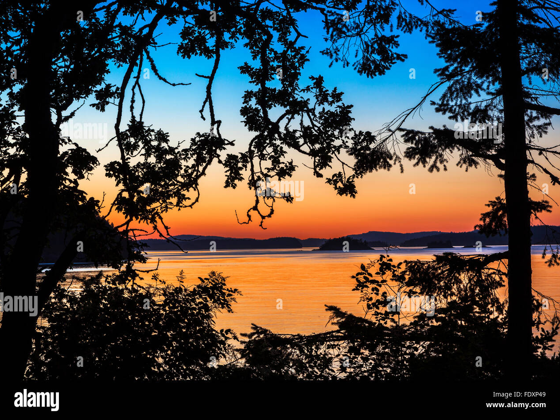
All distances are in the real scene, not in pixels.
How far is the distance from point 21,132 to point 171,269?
7080 cm

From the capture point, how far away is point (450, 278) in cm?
900

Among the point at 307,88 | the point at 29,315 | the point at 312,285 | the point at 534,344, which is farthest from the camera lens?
the point at 312,285

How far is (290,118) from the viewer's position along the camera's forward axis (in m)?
6.15

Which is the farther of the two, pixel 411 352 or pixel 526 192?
pixel 526 192

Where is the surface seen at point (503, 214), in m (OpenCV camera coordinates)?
(5.30, 0.11, 9.43)

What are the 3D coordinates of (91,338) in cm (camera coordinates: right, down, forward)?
(-375, 254, 787)

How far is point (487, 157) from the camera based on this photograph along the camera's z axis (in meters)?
9.26

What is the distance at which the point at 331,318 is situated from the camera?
8352mm

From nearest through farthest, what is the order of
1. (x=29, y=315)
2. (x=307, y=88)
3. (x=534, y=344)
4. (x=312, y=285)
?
(x=29, y=315) < (x=307, y=88) < (x=534, y=344) < (x=312, y=285)

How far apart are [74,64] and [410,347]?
7.91m

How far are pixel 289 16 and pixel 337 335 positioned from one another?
6.08 meters

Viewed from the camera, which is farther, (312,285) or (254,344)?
(312,285)

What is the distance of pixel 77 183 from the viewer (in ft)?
21.5

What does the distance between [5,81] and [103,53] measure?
1990 millimetres

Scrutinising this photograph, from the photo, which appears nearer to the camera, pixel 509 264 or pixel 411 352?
pixel 411 352

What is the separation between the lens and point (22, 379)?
16.1 ft

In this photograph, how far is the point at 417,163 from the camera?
978cm

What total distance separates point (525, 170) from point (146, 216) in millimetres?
7850

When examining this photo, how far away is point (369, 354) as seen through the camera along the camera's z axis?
7246 millimetres

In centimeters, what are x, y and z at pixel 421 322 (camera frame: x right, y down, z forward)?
(272, 216, 762)

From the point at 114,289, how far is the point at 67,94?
401 centimetres

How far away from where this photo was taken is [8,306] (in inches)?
187
